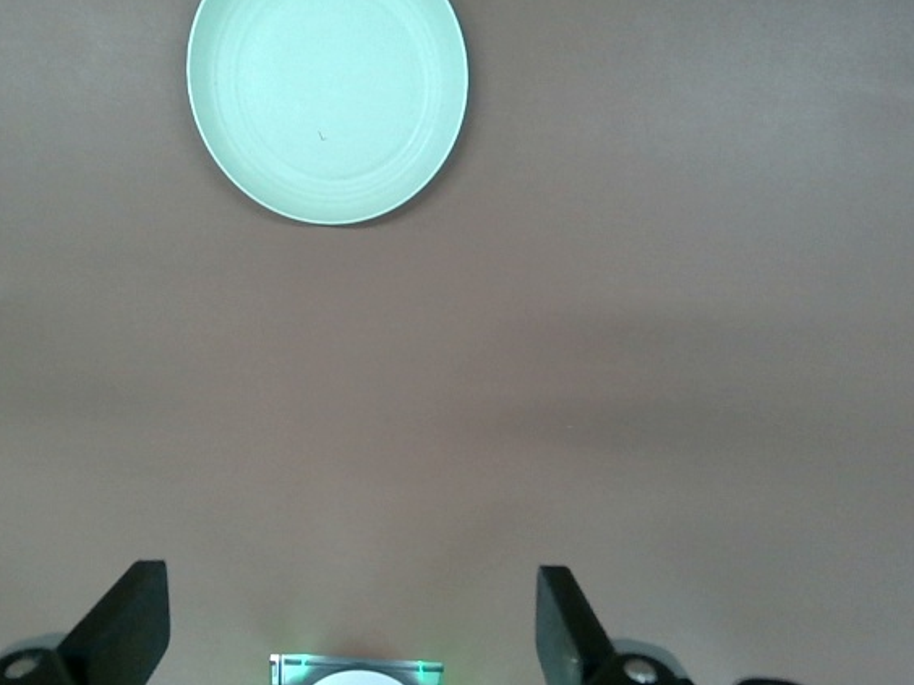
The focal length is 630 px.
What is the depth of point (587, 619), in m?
0.121
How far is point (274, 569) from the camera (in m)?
0.669
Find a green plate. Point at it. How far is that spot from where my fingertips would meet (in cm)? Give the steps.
Where the fingertips would meet: at (358, 578), depth ≈ 16.4 cm
Green plate: at (328, 63), depth ≈ 51.9 cm
Forward = object depth - fingertip depth = 51.9 - 16.4 = 35.5 cm
Right of the fingertips ≈ -4.9 cm
Down from the fingertips ≈ -29.9 cm
Distance = sqrt(forward^2 + right^2 + down^2) = sqrt(35.5^2 + (-4.9)^2 + (-29.9)^2) = 46.7 cm
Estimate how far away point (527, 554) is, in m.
0.663
